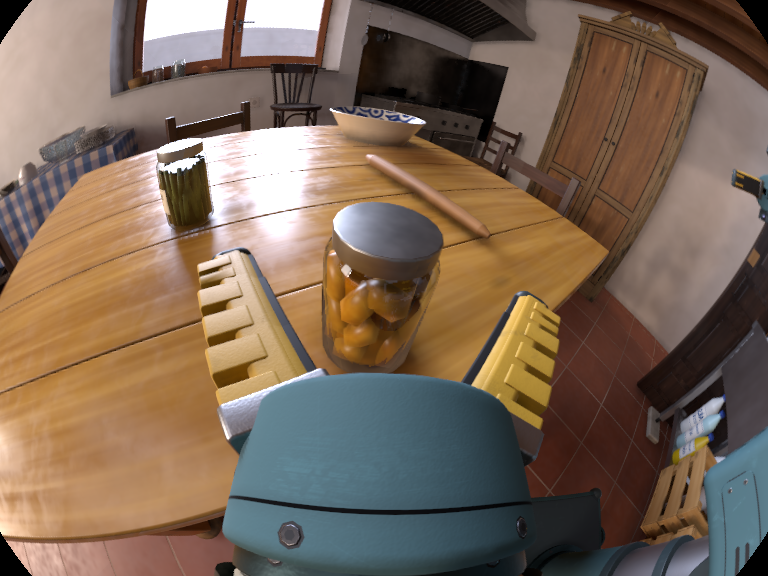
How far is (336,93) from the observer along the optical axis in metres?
1.99

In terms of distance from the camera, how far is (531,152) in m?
2.26

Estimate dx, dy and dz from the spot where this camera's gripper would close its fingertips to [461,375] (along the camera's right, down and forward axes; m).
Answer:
(0.067, 0.072, 0.106)

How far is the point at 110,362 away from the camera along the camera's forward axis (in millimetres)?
153

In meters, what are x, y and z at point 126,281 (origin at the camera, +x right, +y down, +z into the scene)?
(-0.303, -0.008, 0.222)

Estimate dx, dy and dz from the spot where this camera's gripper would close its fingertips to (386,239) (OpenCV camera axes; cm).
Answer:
(0.1, -3.0, 2.9)

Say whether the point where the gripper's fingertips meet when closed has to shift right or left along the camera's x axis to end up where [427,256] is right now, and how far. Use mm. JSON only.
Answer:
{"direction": "right", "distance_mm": 23}

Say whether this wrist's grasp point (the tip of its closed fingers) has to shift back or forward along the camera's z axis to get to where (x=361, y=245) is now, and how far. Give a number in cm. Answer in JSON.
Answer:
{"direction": "forward", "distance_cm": 2.0}

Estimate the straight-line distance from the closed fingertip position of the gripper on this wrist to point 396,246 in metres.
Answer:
0.04

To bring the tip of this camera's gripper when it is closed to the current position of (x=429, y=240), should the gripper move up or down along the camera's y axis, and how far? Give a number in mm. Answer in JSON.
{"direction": "up", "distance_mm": 31}

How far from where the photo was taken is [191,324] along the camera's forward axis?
0.21 m

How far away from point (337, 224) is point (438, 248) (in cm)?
5.8

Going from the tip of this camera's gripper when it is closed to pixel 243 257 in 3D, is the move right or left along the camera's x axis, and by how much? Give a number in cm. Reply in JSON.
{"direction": "left", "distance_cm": 5.4}

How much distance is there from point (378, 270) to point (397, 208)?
2.36 inches

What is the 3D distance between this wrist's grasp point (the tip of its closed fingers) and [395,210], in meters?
0.08

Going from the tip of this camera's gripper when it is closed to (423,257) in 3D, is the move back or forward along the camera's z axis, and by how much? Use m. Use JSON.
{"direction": "forward", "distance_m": 0.022}

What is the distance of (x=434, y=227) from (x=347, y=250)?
60mm

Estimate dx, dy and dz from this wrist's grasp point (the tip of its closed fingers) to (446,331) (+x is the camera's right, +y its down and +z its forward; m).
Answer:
(0.061, 0.038, 0.142)

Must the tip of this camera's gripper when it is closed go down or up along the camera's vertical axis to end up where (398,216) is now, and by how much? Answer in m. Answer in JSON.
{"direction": "up", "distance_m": 0.049}

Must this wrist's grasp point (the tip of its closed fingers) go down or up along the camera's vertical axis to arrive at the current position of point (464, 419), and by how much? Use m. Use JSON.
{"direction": "down", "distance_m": 0.018}
